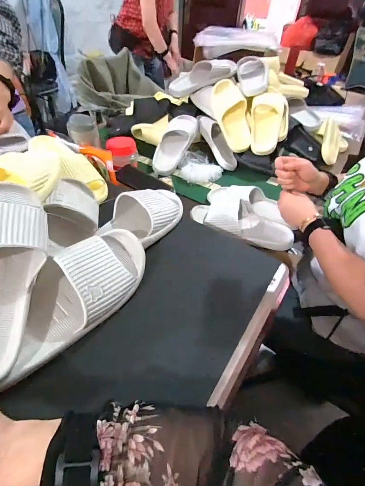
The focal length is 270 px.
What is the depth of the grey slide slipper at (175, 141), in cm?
95.0
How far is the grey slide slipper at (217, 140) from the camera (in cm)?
99.1
